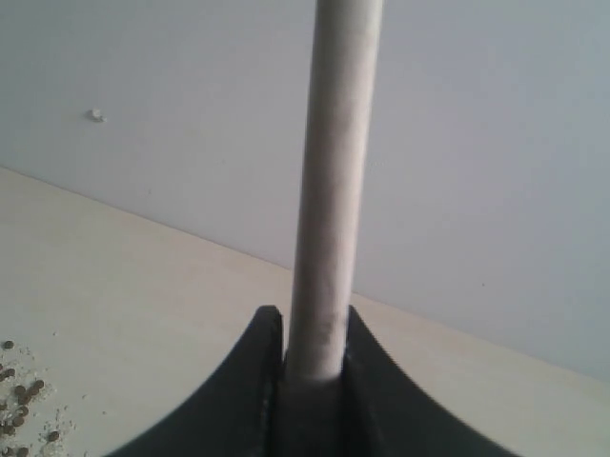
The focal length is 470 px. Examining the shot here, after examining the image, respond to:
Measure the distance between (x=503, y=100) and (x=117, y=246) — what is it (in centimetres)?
49.8

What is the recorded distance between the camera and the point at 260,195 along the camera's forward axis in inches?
24.76

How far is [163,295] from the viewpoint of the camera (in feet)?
1.841

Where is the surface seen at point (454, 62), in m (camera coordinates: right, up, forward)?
(0.157, 0.155, 0.494)

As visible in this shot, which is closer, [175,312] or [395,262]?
[175,312]

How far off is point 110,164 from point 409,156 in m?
0.415

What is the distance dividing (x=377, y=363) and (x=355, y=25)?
6.0 cm

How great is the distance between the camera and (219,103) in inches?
22.99

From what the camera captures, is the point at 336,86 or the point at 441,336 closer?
the point at 336,86

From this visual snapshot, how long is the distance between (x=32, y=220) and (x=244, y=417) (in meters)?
0.650

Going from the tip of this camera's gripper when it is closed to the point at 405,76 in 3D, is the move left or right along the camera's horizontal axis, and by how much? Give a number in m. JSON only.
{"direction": "right", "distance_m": 0.111}

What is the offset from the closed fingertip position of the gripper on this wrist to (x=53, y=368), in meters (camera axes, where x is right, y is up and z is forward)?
(-0.231, -0.115, 0.319)

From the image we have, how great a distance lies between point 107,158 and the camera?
26.22 inches

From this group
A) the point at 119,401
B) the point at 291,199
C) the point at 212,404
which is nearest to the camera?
the point at 212,404

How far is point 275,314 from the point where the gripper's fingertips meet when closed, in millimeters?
13

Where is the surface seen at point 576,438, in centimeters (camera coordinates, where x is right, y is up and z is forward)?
(31.5, -26.3, 54.6)

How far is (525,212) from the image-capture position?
0.551m

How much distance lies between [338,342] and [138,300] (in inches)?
19.87

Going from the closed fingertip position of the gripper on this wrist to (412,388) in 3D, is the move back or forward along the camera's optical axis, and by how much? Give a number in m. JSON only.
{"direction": "back", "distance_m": 0.040}

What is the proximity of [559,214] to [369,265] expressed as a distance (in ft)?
0.773

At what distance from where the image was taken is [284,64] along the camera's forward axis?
1.772 feet

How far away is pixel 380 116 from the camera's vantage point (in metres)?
0.539

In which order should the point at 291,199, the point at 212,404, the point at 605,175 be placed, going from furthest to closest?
the point at 291,199
the point at 605,175
the point at 212,404

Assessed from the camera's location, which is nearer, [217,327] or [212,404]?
[212,404]

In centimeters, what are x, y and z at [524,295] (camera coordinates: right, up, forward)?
(28.0, -10.8, 60.1)

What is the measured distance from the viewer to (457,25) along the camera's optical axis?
1.566 ft

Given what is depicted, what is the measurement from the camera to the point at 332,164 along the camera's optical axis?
8.0cm
